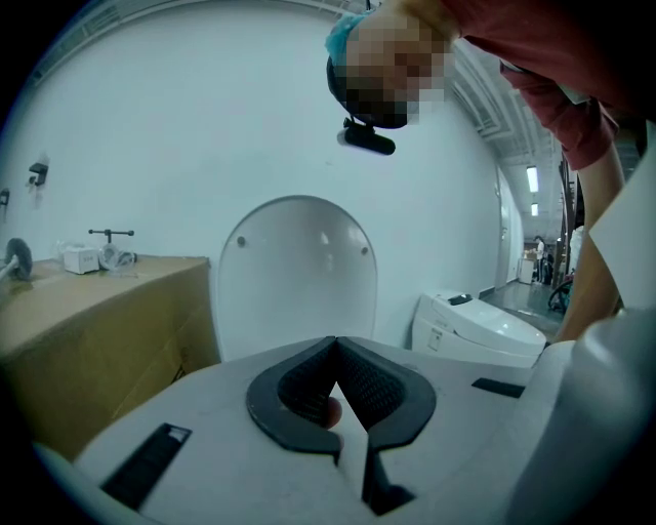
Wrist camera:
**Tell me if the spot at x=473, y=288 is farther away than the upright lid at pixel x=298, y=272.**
yes

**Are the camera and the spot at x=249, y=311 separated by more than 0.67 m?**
no

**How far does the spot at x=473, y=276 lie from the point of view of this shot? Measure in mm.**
Around 1182 mm.

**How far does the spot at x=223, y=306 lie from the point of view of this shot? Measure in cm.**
I'd say 24.8 cm.

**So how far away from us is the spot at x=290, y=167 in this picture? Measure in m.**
It's about 0.490 m away.

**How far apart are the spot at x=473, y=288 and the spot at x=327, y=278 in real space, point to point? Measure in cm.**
Estimated: 168.1 cm.

